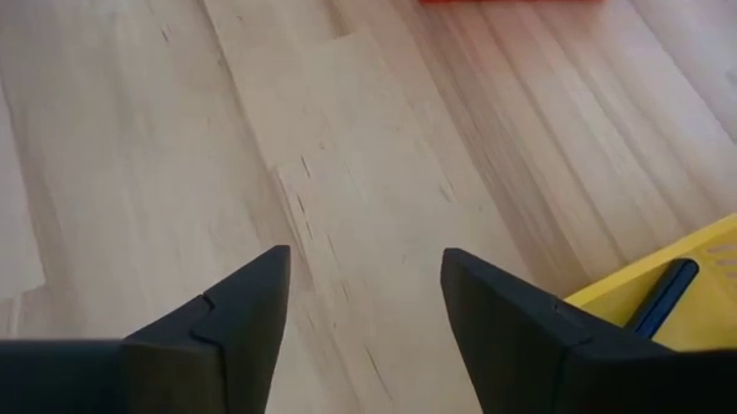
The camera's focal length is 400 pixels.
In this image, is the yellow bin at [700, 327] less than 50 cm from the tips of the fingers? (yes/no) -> Yes.
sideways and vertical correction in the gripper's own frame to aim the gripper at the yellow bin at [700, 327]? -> 17.5 cm to the right / 8.0 cm down.
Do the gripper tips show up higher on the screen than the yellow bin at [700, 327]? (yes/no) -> Yes.
